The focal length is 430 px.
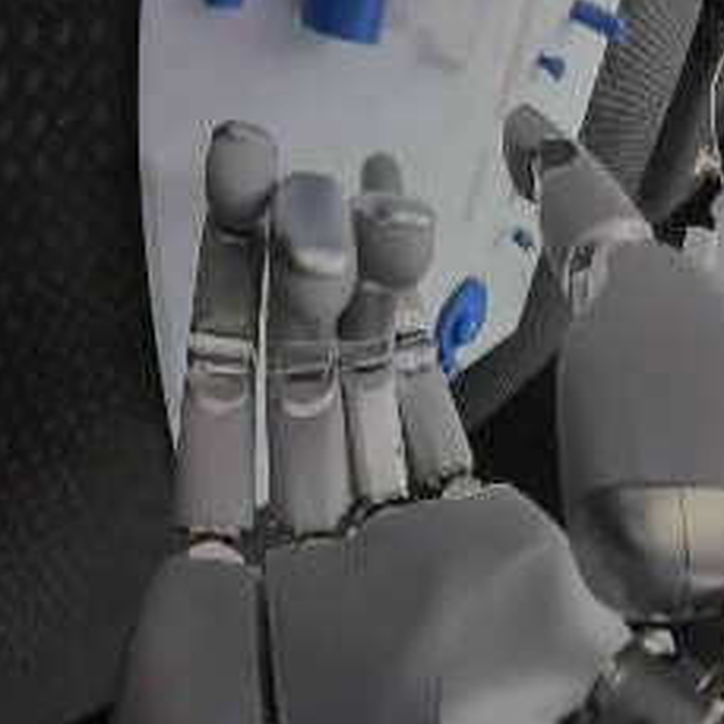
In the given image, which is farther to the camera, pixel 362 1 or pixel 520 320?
pixel 520 320

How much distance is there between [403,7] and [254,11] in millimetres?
77

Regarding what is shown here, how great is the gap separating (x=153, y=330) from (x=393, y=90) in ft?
0.507

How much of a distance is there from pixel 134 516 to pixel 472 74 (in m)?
0.310

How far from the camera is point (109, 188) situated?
152 mm

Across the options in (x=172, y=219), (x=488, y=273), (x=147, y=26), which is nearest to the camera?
(x=147, y=26)

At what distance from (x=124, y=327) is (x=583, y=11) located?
33.2 cm

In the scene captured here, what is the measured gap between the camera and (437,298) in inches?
13.07

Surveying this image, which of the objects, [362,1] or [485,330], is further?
[485,330]

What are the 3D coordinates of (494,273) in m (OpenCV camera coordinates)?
(0.124, -0.065, 0.379)

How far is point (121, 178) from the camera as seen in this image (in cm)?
15.4

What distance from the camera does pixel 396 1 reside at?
0.561 ft

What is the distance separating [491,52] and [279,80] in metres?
0.143

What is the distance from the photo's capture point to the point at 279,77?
16.4 centimetres

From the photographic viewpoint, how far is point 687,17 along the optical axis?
1.330ft

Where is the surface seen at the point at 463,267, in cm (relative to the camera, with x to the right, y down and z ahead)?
(8.2, -6.2, 33.6)

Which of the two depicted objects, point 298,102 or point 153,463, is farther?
point 153,463

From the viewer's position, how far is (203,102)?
0.500 ft

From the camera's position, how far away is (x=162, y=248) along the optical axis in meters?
0.175

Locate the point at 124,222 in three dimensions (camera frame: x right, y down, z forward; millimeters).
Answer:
(-102, -40, 165)

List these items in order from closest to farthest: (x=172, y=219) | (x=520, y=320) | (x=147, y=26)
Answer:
(x=147, y=26) < (x=172, y=219) < (x=520, y=320)

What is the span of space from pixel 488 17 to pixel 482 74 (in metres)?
0.031

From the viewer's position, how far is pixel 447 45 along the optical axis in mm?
203
